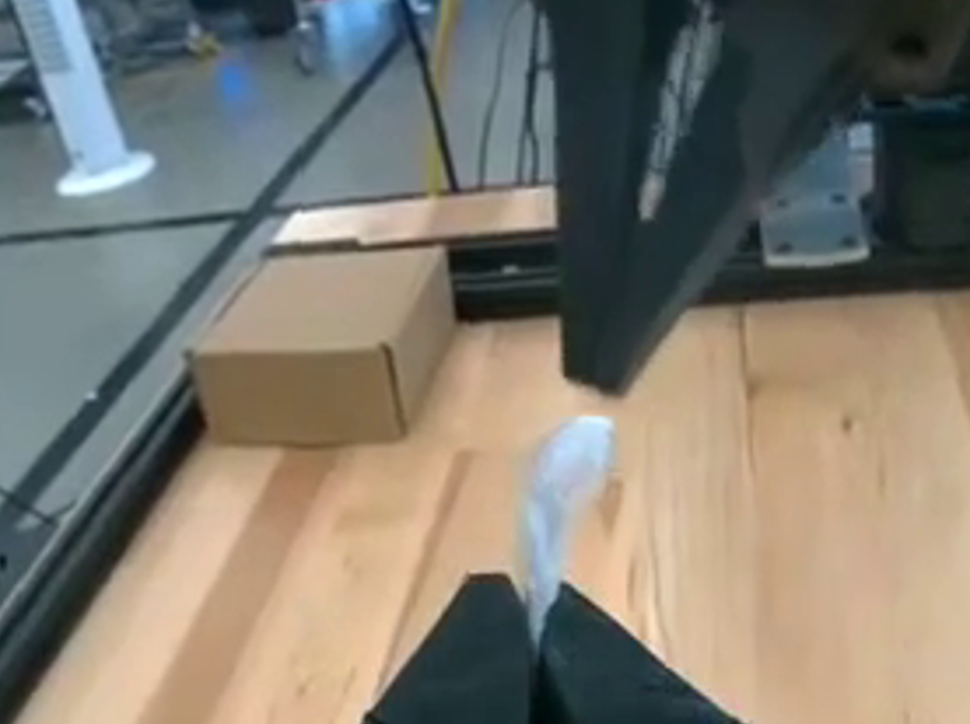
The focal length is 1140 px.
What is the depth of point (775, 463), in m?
0.470
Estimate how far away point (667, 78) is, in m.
0.164
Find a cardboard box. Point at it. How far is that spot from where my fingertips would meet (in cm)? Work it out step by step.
Where the fingertips would meet: at (527, 638), depth ≈ 11.0 cm
Cardboard box: at (316, 358), depth ≈ 52.7 cm
Ahead = object depth − fingertip depth = 52.7 − 11.0 = 41.7 cm
Right of the fingertips ≈ -5.9 cm
Down from the fingertips ≈ -5.7 cm
Straight-line distance = √(ahead² + right² + down²) = √(41.7² + (-5.9)² + (-5.7)²) = 42.5 cm
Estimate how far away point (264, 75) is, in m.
3.977
